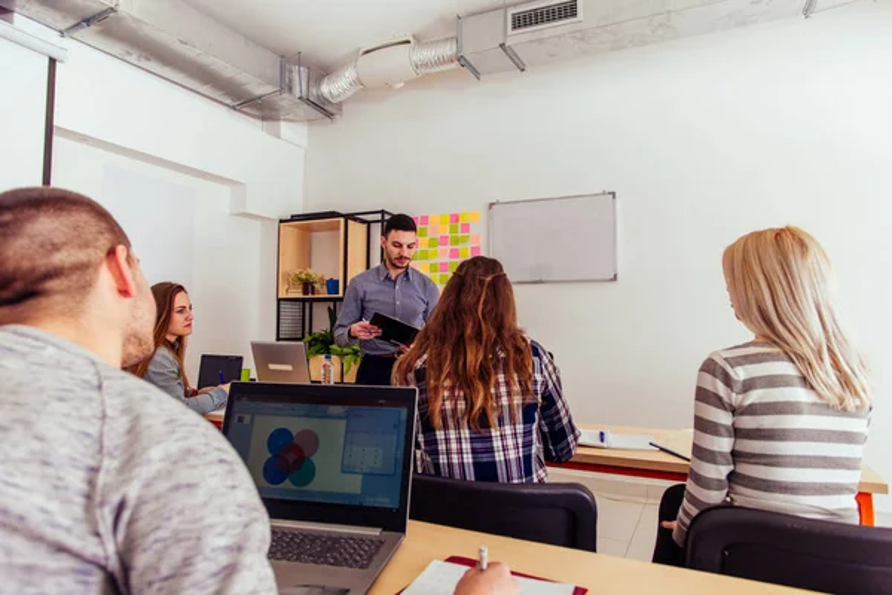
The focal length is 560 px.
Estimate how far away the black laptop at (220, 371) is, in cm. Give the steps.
Edge pixels: (198, 371), (242, 371)
Real span ≈ 28.1 cm
Span in the image = 242 − 198 = 44 px
Depth = focal length × real span / span in the image = 560 × 28.1 / 44 = 357.6 cm
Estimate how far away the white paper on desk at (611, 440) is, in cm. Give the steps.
Edge pixels: (578, 437), (652, 442)
Real span ≈ 26.3 cm
Span in the image = √((652 − 578)² + (442 − 437)²) = 74 px
Depth = focal length × real span / span in the image = 560 × 26.3 / 74 = 199.0 cm
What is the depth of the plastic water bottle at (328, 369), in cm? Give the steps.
Edge pixels: (327, 354), (327, 384)
Real span ≈ 16.9 cm
Span in the image = 384 − 354 = 30 px
Depth = focal length × real span / span in the image = 560 × 16.9 / 30 = 315.5 cm
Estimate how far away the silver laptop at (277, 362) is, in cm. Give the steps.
Edge pixels: (253, 362), (308, 362)
Real span ≈ 27.2 cm
Span in the image = 308 − 253 = 55 px
Depth = focal length × real span / span in the image = 560 × 27.2 / 55 = 276.9 cm
